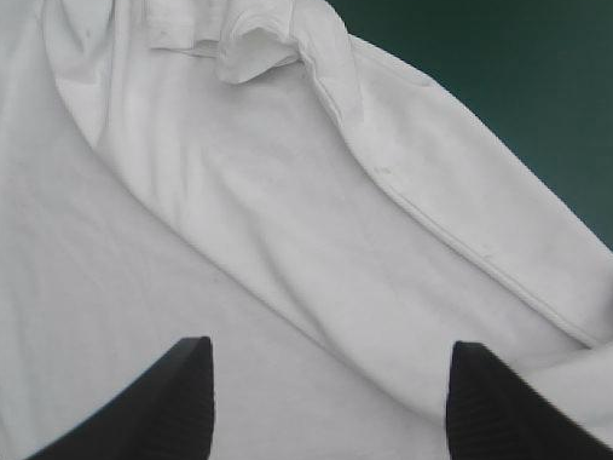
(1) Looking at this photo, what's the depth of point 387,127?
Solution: 350 mm
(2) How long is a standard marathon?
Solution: A standard marathon is about 42.2 kilometres long.
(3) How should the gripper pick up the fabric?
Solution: Pinch a raised fold or edge.
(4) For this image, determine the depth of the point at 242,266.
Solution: 354 mm
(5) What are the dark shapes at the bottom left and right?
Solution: They look like the two fingers of the gripper.
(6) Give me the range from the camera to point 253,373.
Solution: 344 mm
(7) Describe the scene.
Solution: A piece of plain white or light grey fabric lies loosely folded and creased, filling most of the view. A dark green surface shows at the upper right. Two dark gripper fingers reach in from the bottom corners.
